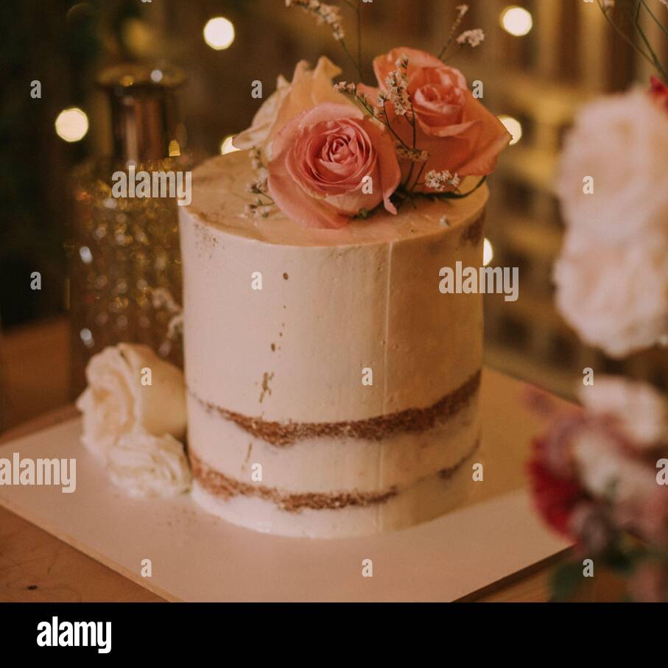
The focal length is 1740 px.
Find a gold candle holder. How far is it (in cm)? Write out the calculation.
Location: (127, 225)
Edge pixels: (76, 392), (142, 65)
Span in pixels = √((142 - 76)² + (392 - 65)²) = 334 px
True span ≈ 21.1 cm
Depth = focal length × true span / span in pixels = 1740 × 21.1 / 334 = 109.9 cm
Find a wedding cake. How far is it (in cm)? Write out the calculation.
Location: (320, 308)
Edge pixels: (239, 522), (458, 9)
Span in pixels = √((458 - 239)² + (522 - 9)²) = 558 px
True span ≈ 29.7 cm
Depth = focal length × true span / span in pixels = 1740 × 29.7 / 558 = 92.6 cm
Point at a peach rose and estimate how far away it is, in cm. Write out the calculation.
Location: (443, 116)
Edge pixels: (388, 53), (491, 171)
Span in pixels = √((491 - 388)² + (171 - 53)²) = 157 px
True span ≈ 8.3 cm
Depth = focal length × true span / span in pixels = 1740 × 8.3 / 157 = 92.0 cm
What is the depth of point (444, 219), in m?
0.922
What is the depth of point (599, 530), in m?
0.670
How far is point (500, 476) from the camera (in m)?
1.029
